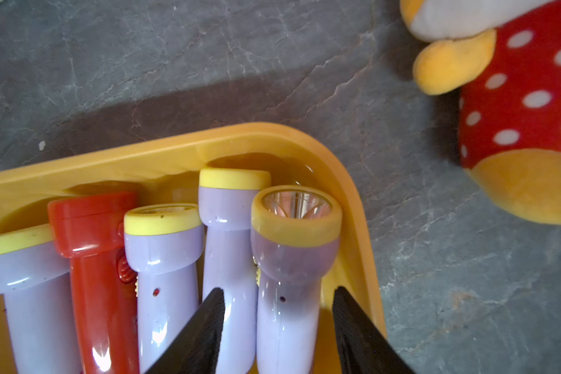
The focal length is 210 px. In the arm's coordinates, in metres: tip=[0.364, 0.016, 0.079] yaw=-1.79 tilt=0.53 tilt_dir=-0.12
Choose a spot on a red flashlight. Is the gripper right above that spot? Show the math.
Red flashlight: at (86, 220)
Going straight down, the gripper lands at: (278, 289)
Offset right in the picture ≈ -0.115 m
Offset up in the picture ≈ 0.030 m
Picture right, in the arm's axes = (cos(yaw), sin(yaw)) = (cos(-1.79), sin(-1.79)) = (-0.217, -0.976)
Picture up, in the arm's axes = (-sin(yaw), cos(yaw)) = (0.976, -0.217)
Move = offset right × picture right + offset up × picture up = -0.115 × (-0.217, -0.976) + 0.030 × (0.976, -0.217) = (0.054, 0.106) m
Target = tip + move = (0.364, 0.016) + (0.054, 0.106) = (0.418, 0.122) m
Distance to move = √(0.054² + 0.106²) = 0.119 m
Lined up (within 0.02 m)? 0.119 ≥ 0.02, so no
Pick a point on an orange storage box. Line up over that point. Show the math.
Orange storage box: at (155, 167)
Going straight down, the gripper lands at: (278, 289)
Offset right in the picture ≈ -0.074 m
Offset up in the picture ≈ 0.059 m
Picture right, in the arm's axes = (cos(yaw), sin(yaw)) = (cos(-1.79), sin(-1.79)) = (-0.217, -0.976)
Picture up, in the arm's axes = (-sin(yaw), cos(yaw)) = (0.976, -0.217)
Move = offset right × picture right + offset up × picture up = -0.074 × (-0.217, -0.976) + 0.059 × (0.976, -0.217) = (0.074, 0.059) m
Target = tip + move = (0.364, 0.016) + (0.074, 0.059) = (0.438, 0.075) m
Distance to move = √(0.074² + 0.059²) = 0.095 m
Lined up to begin with (within 0.02 m)? 0.095 ≥ 0.02, so no
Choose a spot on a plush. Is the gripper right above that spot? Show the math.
Plush: at (504, 48)
Going straight down, the gripper lands at: (278, 289)
Offset right in the picture ≈ 0.120 m
Offset up in the picture ≈ 0.120 m
Picture right, in the arm's axes = (cos(yaw), sin(yaw)) = (cos(-1.79), sin(-1.79)) = (-0.217, -0.976)
Picture up, in the arm's axes = (-sin(yaw), cos(yaw)) = (0.976, -0.217)
Move = offset right × picture right + offset up × picture up = 0.120 × (-0.217, -0.976) + 0.120 × (0.976, -0.217) = (0.091, -0.143) m
Target = tip + move = (0.364, 0.016) + (0.091, -0.143) = (0.455, -0.127) m
Distance to move = √(0.091² + (-0.143)²) = 0.169 m
Lined up (within 0.02 m)? 0.169 ≥ 0.02, so no
